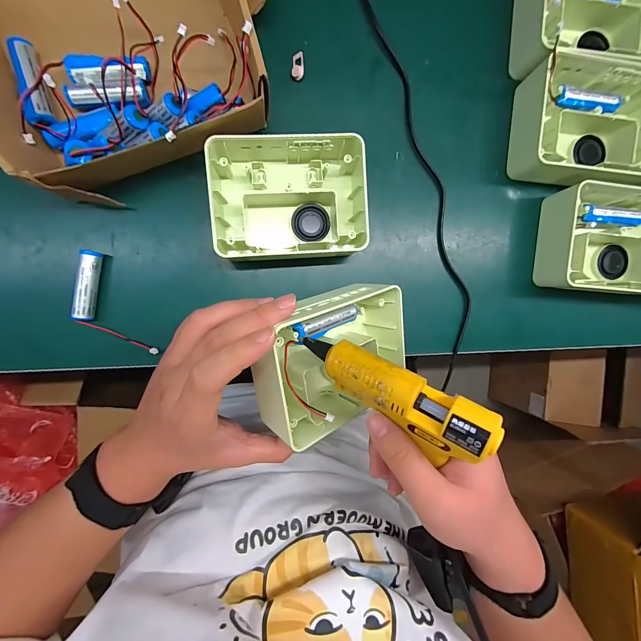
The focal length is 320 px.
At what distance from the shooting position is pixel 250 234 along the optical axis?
331 millimetres

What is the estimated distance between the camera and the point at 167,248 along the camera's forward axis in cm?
32.4

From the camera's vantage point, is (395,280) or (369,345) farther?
(395,280)

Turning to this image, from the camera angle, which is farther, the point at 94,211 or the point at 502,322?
the point at 502,322

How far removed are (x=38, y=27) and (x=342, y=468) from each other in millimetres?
531

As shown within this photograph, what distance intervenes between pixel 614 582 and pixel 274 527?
0.815 meters

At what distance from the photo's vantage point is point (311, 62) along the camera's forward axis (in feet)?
1.062

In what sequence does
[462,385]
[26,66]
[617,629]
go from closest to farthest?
[26,66], [617,629], [462,385]

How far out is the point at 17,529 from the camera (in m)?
0.260

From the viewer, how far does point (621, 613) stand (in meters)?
0.646

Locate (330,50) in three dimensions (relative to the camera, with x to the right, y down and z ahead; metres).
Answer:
(0.010, -0.273, 0.325)

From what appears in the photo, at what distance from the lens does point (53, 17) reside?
12.56 inches

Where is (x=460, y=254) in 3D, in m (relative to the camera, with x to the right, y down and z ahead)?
(0.155, -0.074, 0.356)

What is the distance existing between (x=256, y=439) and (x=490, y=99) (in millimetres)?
418

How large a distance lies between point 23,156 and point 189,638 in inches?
14.59

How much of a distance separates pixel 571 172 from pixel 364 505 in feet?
1.309

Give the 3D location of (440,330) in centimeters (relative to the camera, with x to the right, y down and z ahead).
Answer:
(13.7, 1.2, 36.7)

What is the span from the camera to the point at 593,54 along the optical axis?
0.311 meters

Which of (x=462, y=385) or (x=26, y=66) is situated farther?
(x=462, y=385)

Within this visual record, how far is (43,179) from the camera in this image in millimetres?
253

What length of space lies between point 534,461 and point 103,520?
1.126 m

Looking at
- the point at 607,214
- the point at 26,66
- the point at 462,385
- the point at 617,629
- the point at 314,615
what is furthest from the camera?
the point at 462,385

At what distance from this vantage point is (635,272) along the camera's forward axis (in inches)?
14.28
